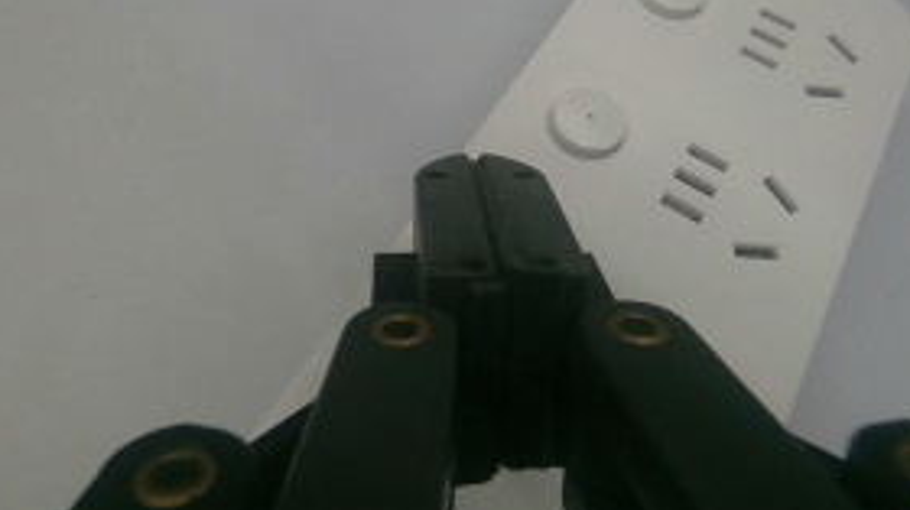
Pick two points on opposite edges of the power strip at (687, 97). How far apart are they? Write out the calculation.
Real size ≈ 6.9 cm
Opposite edges: (569, 10), (856, 223)
Apparent size = √((856 − 569)² + (223 − 10)²) = 357 px
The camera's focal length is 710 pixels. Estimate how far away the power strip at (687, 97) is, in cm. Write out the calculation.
Depth = focal length × real size / apparent size = 710 × 6.9 / 357 = 13.7 cm
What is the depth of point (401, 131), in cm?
16.8
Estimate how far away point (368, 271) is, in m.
0.150
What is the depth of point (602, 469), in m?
0.062
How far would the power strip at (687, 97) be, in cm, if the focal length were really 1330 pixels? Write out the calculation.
Depth = focal length × real size / apparent size = 1330 × 6.9 / 357 = 25.7 cm
